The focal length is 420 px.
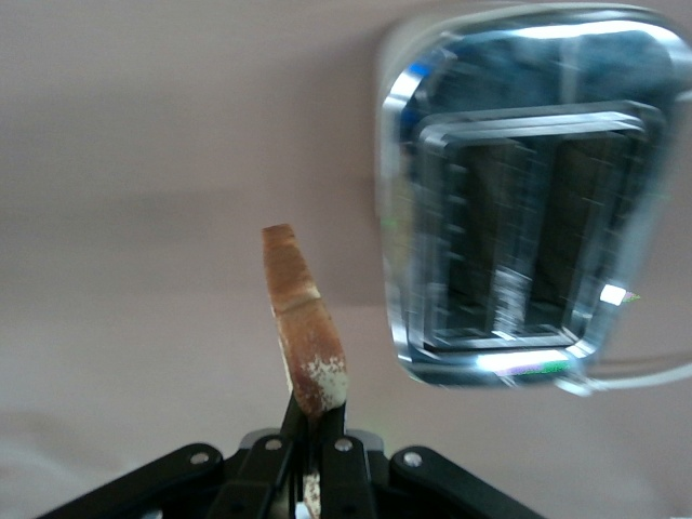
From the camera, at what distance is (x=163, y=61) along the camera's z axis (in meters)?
0.366

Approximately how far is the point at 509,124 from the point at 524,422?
1.762ft

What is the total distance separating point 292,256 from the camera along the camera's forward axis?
0.169 metres

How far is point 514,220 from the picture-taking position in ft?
0.790

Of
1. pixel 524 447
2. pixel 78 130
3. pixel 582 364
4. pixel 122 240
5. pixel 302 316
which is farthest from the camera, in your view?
pixel 524 447

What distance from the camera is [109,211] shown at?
445 millimetres

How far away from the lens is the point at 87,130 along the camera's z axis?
400mm

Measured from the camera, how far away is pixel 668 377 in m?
0.552

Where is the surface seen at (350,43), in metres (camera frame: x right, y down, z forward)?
(0.002, -0.186, 0.356)

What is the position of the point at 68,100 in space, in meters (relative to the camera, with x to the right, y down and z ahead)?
(-0.261, -0.150, 0.386)

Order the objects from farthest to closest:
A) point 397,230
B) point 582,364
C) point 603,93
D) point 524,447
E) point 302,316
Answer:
point 524,447, point 582,364, point 397,230, point 603,93, point 302,316

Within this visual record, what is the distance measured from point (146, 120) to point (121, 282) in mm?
204

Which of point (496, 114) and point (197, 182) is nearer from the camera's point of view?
point (496, 114)

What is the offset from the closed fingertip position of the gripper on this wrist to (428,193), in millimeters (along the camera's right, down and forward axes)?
(56, -98, 72)

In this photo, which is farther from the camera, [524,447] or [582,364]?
[524,447]

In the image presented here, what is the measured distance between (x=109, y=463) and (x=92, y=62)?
626 millimetres

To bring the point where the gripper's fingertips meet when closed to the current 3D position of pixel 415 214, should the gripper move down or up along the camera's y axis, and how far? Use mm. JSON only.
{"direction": "up", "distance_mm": 87}

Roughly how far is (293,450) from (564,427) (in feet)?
2.070

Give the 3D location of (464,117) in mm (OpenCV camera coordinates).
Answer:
(58, -72, 210)

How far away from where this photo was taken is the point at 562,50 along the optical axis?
19.2 cm

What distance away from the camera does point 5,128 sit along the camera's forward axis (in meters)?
0.400

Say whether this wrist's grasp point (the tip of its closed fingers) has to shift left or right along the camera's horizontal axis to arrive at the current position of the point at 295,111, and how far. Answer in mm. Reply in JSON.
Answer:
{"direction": "left", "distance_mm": 38}

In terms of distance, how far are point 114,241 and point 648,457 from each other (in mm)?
824

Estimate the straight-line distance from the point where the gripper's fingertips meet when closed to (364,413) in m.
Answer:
0.477

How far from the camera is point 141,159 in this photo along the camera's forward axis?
41.4 centimetres

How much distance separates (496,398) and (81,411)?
0.609 metres

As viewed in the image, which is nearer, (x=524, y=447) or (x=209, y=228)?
(x=209, y=228)
